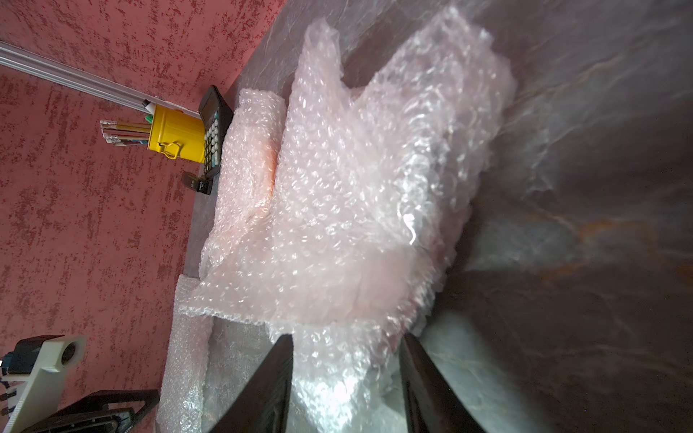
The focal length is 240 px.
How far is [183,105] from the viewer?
2.273ft

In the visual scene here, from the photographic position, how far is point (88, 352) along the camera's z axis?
569 millimetres

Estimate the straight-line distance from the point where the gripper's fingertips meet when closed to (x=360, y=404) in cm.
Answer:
2.6

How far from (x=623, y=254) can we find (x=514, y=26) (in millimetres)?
93

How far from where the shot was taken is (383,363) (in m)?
0.099

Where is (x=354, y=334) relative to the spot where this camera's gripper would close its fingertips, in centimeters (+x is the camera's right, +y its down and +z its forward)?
(0.5, -0.3, 0.7)

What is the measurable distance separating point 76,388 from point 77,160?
49.2 cm

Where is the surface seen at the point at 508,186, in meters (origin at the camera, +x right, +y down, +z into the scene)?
(0.067, -0.010, 0.098)

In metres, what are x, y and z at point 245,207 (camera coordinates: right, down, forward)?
(-0.094, -0.004, 0.236)

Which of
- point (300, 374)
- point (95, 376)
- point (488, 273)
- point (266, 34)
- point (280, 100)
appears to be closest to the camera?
point (488, 273)

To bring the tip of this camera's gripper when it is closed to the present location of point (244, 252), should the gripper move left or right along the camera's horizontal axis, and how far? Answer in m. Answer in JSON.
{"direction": "left", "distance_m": 0.071}

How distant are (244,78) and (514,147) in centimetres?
47.0

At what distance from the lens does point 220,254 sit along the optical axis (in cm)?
24.9

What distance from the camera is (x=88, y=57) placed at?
52.4cm

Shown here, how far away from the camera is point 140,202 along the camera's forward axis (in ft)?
2.137

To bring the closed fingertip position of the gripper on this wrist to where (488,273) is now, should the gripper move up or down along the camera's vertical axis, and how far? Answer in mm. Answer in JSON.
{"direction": "up", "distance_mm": 27}

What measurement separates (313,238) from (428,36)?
3.91 inches

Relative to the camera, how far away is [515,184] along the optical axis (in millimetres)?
96

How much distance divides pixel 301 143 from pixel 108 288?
2.410 ft

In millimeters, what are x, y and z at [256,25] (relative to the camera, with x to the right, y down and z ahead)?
(-148, -302, 420)

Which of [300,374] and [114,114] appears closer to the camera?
[300,374]

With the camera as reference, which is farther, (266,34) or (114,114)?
(114,114)

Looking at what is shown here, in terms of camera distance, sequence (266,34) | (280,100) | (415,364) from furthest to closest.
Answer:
(266,34), (280,100), (415,364)

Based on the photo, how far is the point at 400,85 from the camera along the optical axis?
90 mm

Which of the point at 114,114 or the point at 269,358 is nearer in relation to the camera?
the point at 269,358

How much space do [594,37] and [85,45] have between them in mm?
774

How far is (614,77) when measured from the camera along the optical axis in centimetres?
7.9
